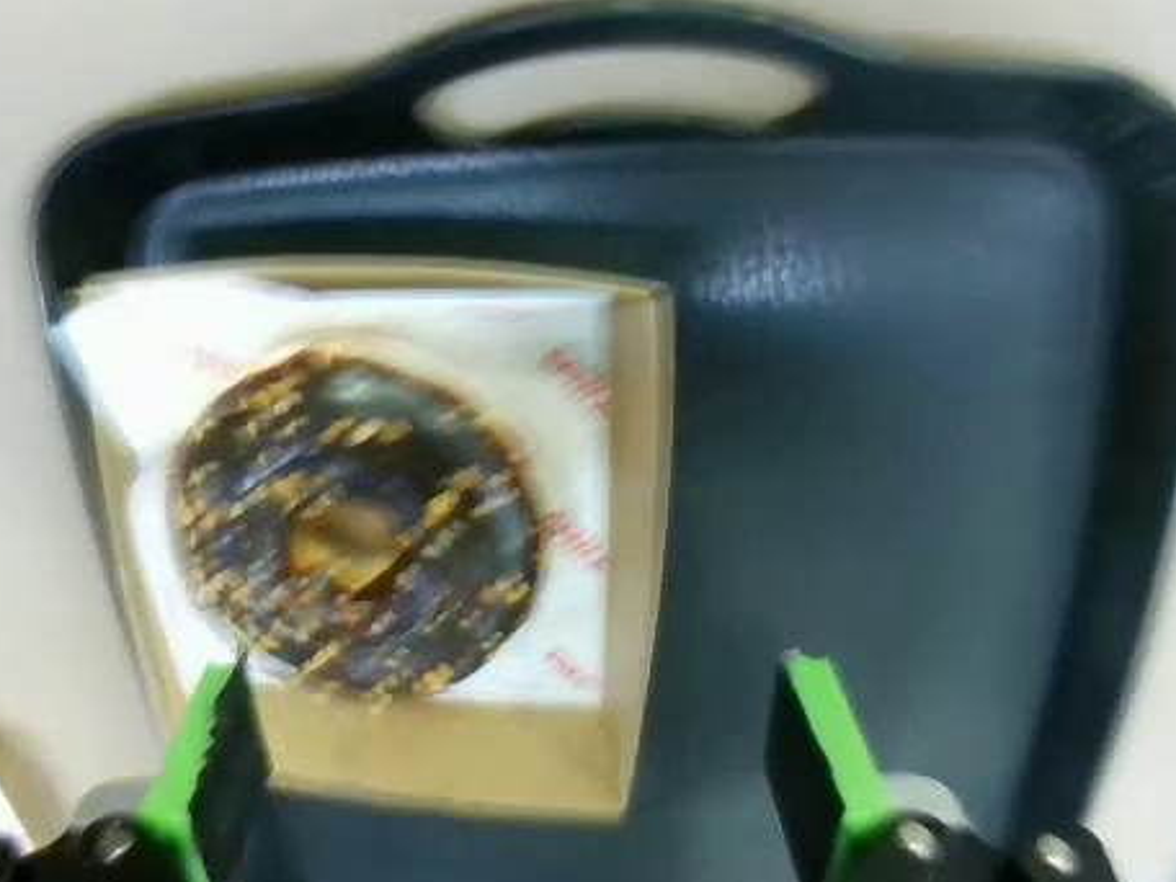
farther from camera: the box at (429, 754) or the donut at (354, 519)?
the box
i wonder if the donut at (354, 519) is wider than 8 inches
no
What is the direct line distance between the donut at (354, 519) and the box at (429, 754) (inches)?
around 3.3 inches
